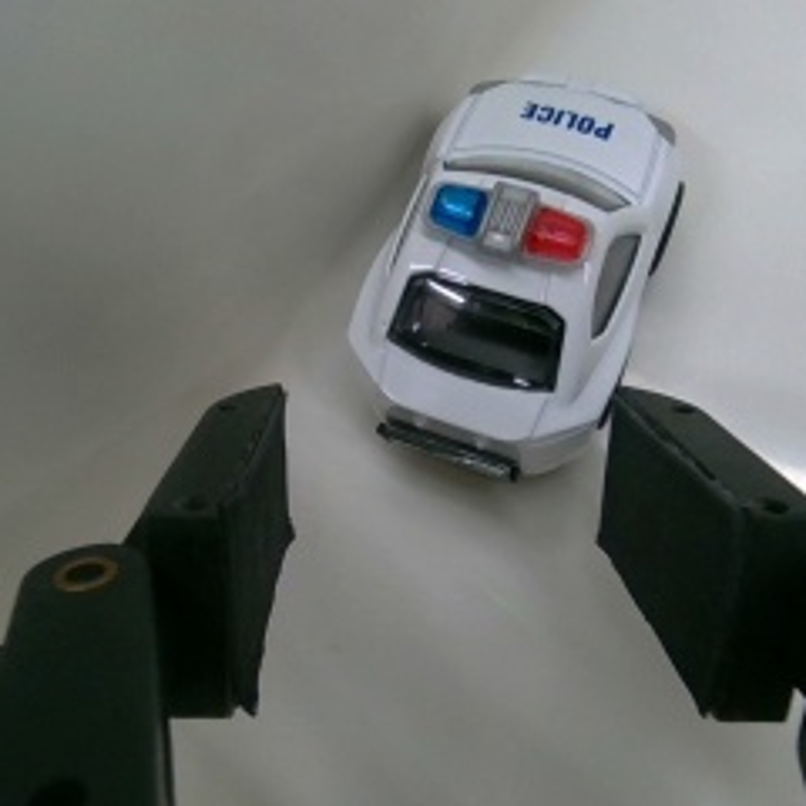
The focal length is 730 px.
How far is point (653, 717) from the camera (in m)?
0.114
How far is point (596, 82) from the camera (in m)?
0.133
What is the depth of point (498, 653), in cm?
12.0
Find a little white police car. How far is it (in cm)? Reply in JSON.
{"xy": [518, 260], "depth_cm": 11.0}
